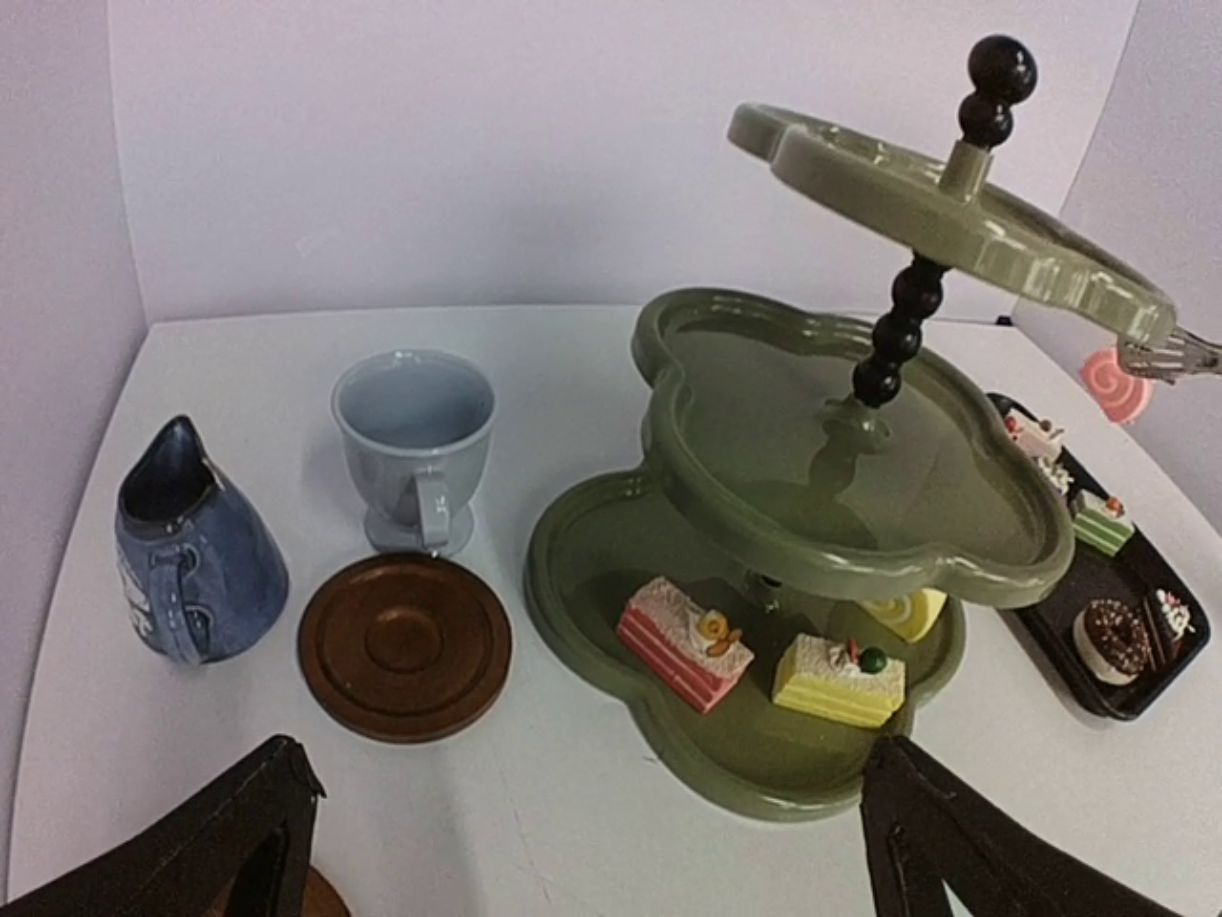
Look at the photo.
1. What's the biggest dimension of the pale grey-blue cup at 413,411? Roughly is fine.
11 cm.
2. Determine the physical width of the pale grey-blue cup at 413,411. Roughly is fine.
7 cm.
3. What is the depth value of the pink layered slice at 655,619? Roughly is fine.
31 cm.
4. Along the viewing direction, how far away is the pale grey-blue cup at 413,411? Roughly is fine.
35 cm.
